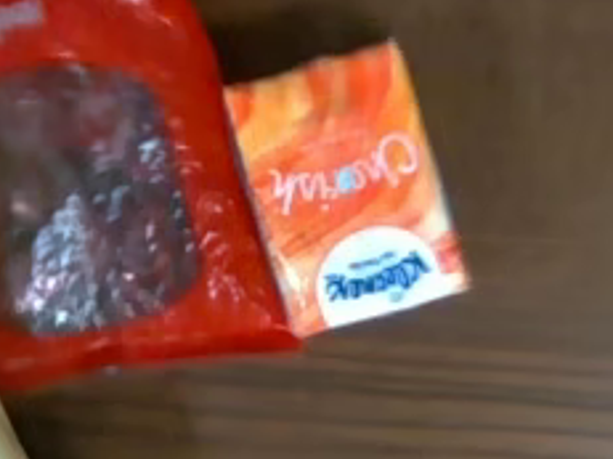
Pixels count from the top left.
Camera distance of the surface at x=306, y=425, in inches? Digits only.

11.5

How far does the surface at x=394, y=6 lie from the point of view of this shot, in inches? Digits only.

10.7

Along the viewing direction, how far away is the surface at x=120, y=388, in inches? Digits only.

11.9

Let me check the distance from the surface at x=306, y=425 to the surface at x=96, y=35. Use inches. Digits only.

5.4

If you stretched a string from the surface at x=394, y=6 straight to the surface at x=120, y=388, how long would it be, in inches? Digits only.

6.1

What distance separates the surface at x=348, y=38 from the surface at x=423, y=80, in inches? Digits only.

1.1

